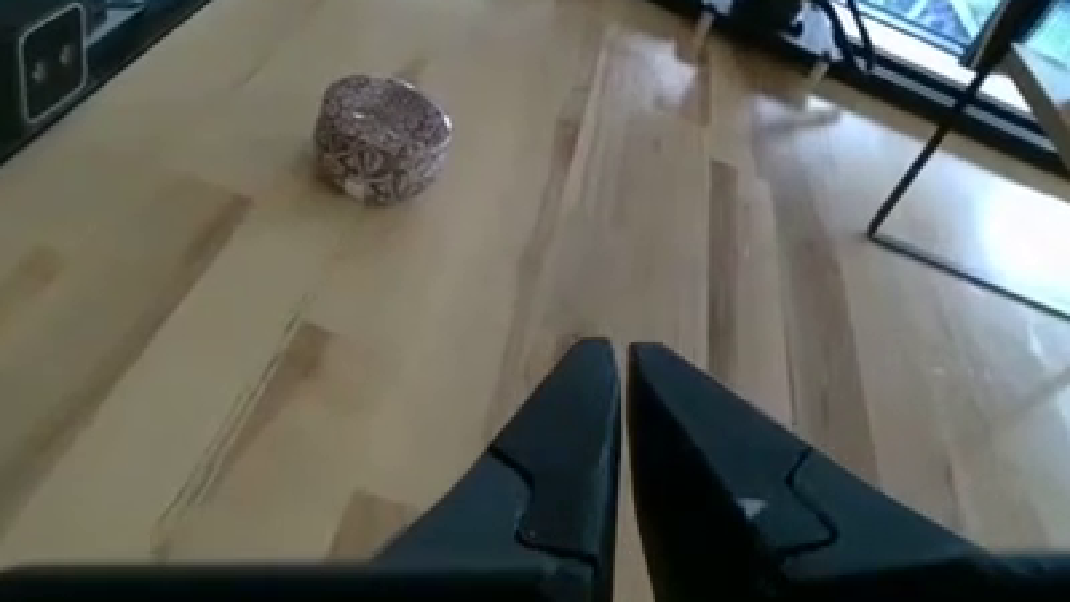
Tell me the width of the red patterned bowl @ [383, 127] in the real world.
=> 61 millimeters
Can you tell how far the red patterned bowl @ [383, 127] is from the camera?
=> 409 millimeters
